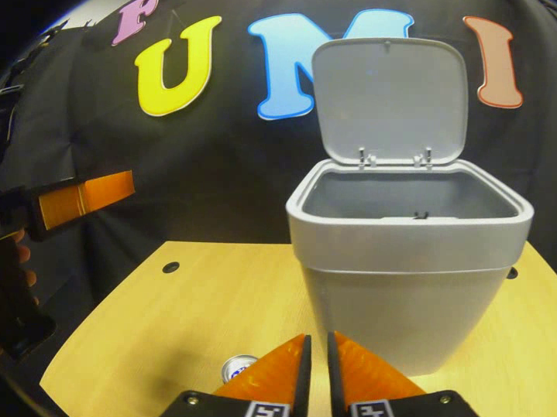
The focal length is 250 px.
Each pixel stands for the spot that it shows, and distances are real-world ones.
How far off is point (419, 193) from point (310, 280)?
22.0 cm

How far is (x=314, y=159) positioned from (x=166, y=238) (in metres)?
0.56

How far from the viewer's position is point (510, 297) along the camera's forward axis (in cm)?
28.7

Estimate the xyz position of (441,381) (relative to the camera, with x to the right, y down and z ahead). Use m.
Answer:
(0.220, 0.275, 0.206)

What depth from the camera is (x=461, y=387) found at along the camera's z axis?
0.594 ft

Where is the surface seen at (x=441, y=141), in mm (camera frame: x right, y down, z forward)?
(208, -108, 263)

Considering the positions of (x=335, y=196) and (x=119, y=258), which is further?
(x=119, y=258)

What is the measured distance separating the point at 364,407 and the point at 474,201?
11.52 inches

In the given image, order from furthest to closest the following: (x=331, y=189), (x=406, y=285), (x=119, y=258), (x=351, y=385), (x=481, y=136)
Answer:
(x=119, y=258) > (x=481, y=136) > (x=331, y=189) > (x=406, y=285) > (x=351, y=385)

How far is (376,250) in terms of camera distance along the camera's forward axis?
0.17 meters

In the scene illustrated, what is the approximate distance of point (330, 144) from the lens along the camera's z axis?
32.6cm

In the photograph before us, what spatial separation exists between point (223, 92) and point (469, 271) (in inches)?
22.45

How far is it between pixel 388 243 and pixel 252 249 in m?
0.53

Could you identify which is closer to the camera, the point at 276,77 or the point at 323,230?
the point at 323,230

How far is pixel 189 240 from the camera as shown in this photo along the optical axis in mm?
748

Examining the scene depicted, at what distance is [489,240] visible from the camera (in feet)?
0.42

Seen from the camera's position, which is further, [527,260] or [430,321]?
[527,260]

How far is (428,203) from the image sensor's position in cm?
30.9

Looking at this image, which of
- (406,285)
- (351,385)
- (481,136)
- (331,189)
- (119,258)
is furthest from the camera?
(119,258)

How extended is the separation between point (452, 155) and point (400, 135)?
0.08 metres

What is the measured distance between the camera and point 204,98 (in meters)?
0.51

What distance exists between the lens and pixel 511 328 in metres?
0.23

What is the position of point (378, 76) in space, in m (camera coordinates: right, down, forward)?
(0.114, -0.191, 0.250)
